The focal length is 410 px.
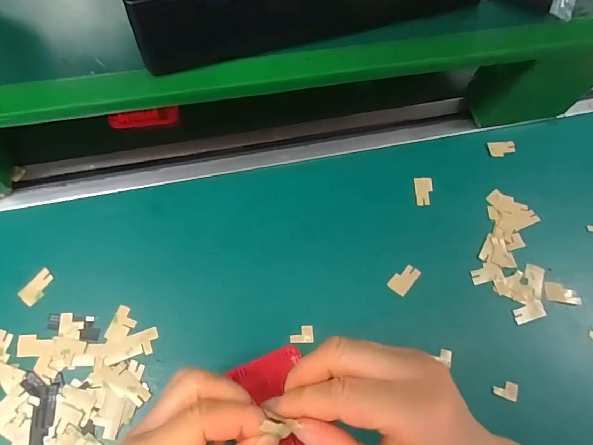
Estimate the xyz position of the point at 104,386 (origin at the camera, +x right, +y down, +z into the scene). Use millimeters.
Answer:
(-140, 119, 284)

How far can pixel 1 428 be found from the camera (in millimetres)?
266

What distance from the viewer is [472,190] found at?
39.2 centimetres

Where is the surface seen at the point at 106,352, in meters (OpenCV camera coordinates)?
(-0.142, 0.097, 0.293)

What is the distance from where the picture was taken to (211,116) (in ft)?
1.34

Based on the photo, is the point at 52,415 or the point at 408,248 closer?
the point at 52,415

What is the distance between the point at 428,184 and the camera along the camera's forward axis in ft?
1.24

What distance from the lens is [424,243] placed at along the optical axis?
1.385 feet

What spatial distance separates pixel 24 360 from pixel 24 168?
161mm

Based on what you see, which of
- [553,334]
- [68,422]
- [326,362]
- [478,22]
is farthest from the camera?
[553,334]

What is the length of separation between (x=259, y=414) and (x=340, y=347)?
0.160 feet

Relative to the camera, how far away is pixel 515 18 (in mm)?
316

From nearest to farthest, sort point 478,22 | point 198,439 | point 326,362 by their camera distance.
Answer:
1. point 198,439
2. point 326,362
3. point 478,22

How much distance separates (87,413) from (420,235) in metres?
0.33

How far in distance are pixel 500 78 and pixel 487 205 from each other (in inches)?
4.28

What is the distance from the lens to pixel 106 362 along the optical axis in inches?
11.42

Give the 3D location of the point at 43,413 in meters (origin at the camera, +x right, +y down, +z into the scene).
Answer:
(-0.177, 0.134, 0.271)

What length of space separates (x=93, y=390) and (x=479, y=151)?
39.0 cm

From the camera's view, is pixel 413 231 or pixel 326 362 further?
pixel 413 231

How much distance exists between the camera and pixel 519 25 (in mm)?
314

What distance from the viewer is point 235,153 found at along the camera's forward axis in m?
0.37

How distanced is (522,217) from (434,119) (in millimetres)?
121
